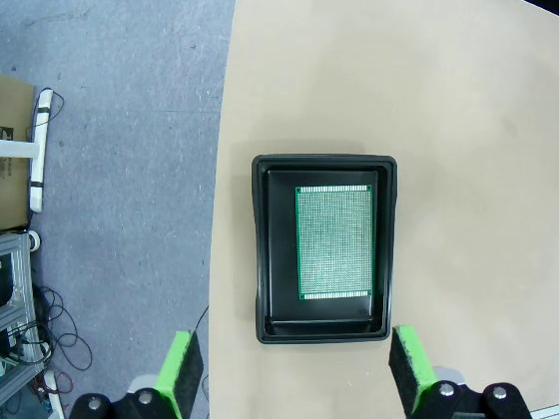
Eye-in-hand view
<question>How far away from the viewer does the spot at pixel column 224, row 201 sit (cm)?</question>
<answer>approximately 37 centimeters</answer>
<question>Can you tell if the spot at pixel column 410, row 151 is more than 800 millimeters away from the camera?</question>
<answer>nope</answer>
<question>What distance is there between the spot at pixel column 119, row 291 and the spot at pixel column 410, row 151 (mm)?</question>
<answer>approximately 1248 millimeters</answer>
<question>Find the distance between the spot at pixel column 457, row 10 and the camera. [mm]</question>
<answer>approximately 345 millimeters</answer>
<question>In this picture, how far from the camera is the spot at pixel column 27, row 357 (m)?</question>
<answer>approximately 1.14 meters</answer>
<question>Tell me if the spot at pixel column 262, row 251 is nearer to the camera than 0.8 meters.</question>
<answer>yep</answer>
